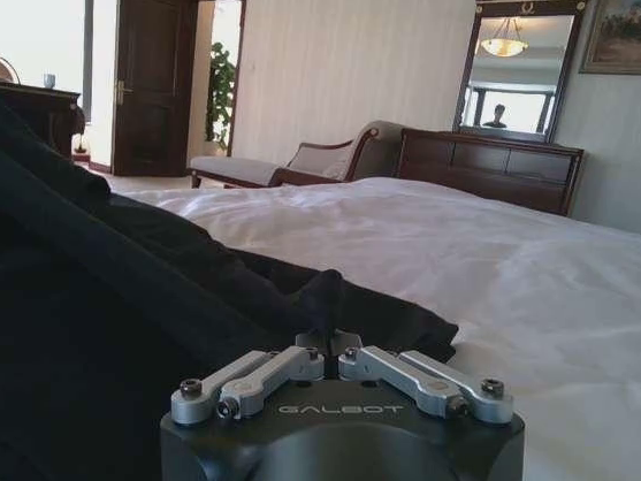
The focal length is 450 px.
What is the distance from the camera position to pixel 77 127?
11.261ft

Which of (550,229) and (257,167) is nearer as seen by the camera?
(550,229)

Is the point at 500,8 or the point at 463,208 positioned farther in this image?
the point at 500,8

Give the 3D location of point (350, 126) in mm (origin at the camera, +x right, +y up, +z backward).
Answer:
(265, 1024, -4032)

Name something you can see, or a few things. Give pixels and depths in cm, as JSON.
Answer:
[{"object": "doorway", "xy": [203, 85], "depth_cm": 535.3}]

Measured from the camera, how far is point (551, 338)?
1.488 ft

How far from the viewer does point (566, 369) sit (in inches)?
13.82

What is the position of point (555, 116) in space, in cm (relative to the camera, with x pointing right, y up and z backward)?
(160.5, 84.8, -312.0)

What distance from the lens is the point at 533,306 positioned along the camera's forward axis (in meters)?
0.528

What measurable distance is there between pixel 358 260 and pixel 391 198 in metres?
0.579

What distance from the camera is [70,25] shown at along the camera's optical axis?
4751 mm

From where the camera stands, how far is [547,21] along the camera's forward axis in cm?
307.4

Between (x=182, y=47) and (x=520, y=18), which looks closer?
(x=520, y=18)

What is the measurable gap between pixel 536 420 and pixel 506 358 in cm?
7.9

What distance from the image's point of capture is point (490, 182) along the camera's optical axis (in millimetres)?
2988

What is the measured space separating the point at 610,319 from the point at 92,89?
5482 mm

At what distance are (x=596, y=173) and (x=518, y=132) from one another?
0.574 metres

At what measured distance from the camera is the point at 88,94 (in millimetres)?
4924
